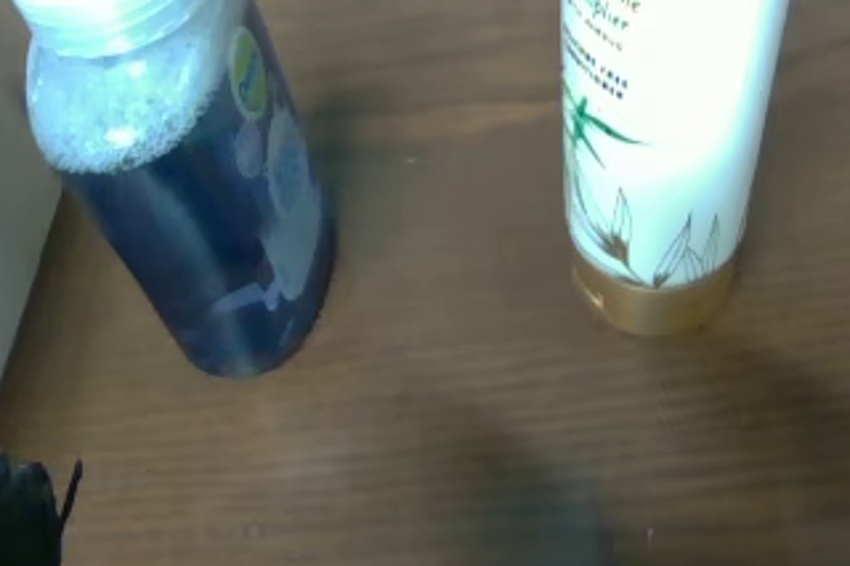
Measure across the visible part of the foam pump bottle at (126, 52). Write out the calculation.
Physical span ~ 5.6 cm
Endpoints: (28, 88), (256, 6)
Apparent span = sqrt((256 - 28)**2 + (88 - 6)**2) = 242 px
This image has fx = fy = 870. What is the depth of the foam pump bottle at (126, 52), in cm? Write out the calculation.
Distance from the camera = focal length * physical span / apparent span = 870 * 5.6 / 242 = 20.1 cm
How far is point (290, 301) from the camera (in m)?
0.249
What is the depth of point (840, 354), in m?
0.239
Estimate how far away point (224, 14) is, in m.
0.203
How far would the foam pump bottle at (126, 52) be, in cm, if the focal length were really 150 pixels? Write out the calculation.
Distance from the camera = focal length * physical span / apparent span = 150 * 5.6 / 242 = 3.5 cm
